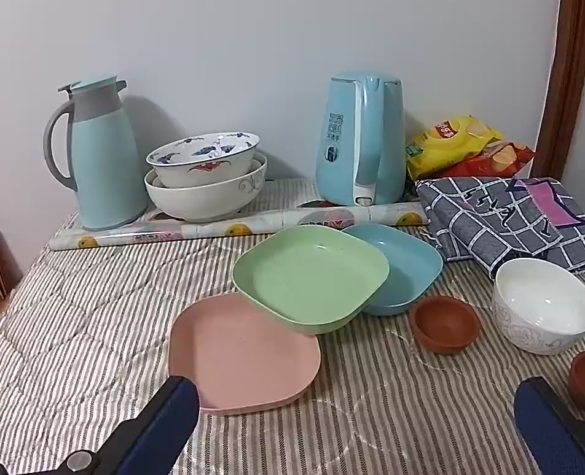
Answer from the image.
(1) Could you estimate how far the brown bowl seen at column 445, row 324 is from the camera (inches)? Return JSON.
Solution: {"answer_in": 14}
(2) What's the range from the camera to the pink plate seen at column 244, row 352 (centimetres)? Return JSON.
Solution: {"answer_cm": 36}
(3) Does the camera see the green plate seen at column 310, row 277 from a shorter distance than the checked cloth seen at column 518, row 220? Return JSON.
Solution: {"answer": true}
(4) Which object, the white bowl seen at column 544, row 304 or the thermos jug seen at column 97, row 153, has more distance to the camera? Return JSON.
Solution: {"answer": "thermos jug"}
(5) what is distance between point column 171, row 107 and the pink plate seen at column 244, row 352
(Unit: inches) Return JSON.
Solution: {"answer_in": 19}
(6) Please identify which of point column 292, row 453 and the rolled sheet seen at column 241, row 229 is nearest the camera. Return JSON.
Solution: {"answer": "point column 292, row 453"}
